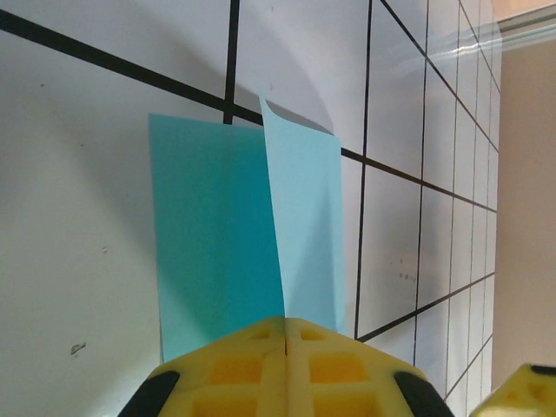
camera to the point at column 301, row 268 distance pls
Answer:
144 millimetres
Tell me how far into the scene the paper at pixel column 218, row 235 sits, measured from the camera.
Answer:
111 millimetres
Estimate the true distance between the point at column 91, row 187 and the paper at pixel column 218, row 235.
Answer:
42 millimetres
